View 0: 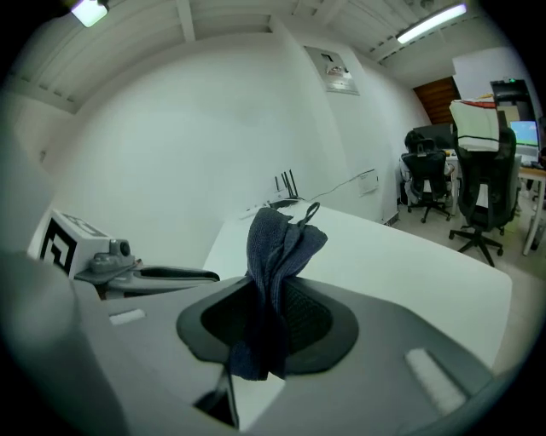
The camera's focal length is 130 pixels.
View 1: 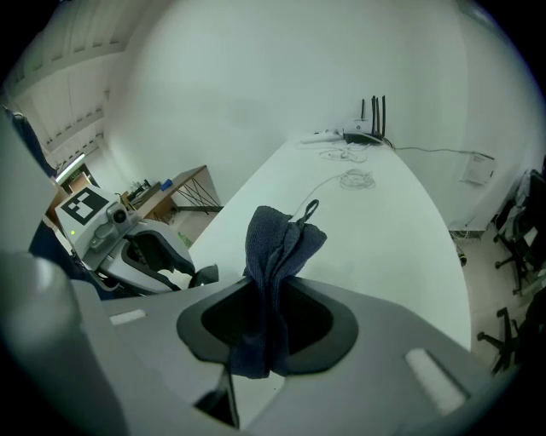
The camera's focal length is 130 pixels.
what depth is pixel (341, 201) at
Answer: Estimated at 11.2 inches.
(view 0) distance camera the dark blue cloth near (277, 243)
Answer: 4.1 inches, roughly.
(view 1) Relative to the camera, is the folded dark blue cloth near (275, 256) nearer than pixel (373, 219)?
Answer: Yep.
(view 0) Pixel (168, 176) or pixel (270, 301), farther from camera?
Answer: Pixel (168, 176) is more distant.
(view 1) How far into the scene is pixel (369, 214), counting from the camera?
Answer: It's roughly 9.2 inches from the lens.
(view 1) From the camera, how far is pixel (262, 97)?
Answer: The depth is 25.8 inches.
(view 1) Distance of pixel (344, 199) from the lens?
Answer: 11.2 inches from the camera.
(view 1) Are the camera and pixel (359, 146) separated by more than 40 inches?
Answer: Nope.
